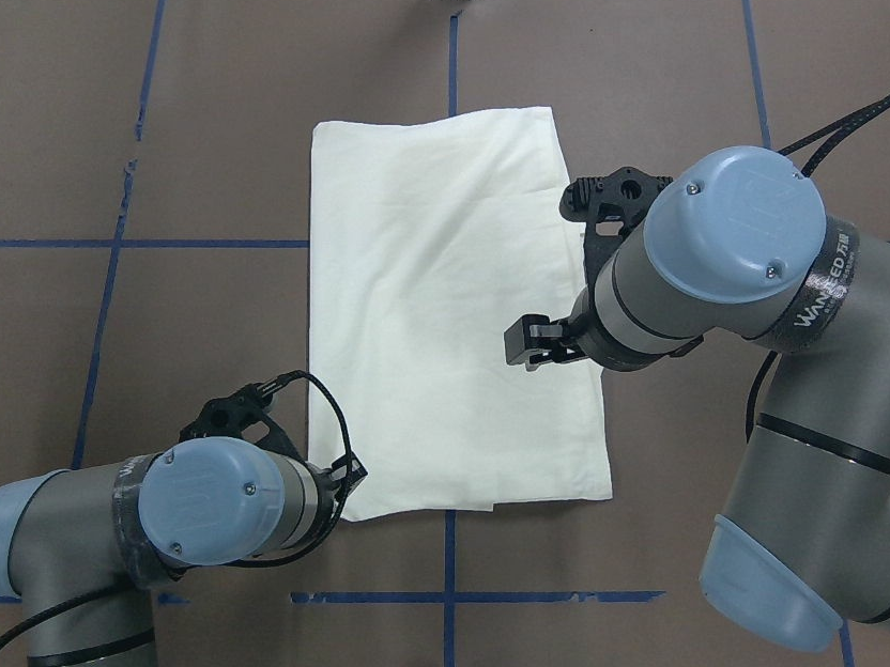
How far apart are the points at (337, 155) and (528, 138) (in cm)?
24.0
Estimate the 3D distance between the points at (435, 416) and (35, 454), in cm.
43.0
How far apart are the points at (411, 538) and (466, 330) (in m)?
0.236
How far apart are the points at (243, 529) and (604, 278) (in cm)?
27.2
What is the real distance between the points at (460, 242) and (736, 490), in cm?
54.2
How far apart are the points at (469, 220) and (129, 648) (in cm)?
58.8
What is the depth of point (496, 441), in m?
0.802
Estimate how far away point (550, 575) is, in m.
0.766
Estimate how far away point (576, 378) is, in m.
0.828
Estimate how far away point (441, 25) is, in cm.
101.8
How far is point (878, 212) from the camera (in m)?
0.927
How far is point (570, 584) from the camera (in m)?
0.763
